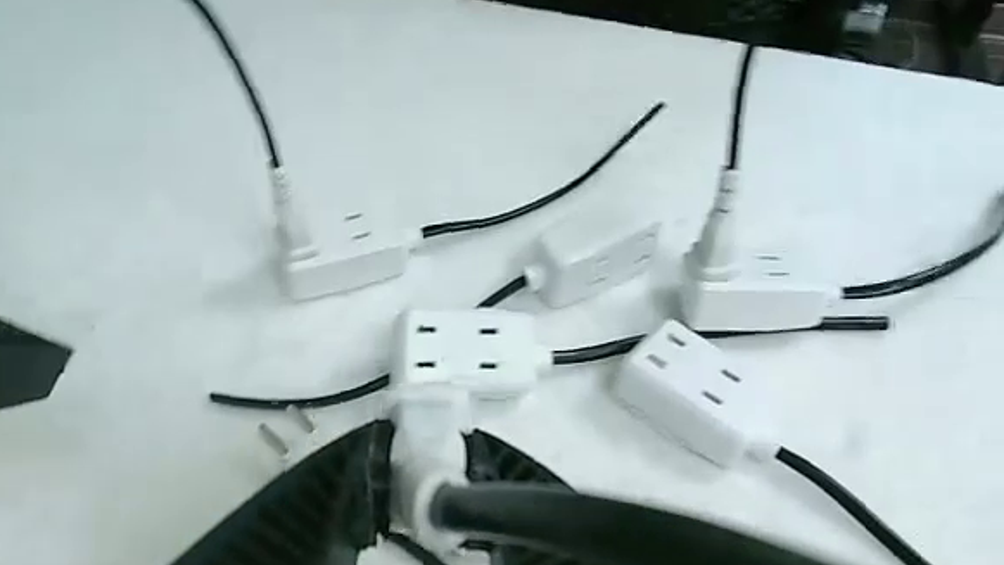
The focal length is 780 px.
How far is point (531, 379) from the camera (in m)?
0.26
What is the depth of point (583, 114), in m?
0.38
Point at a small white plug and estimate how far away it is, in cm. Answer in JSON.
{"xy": [441, 460], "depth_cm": 12.2}
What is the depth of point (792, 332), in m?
0.29
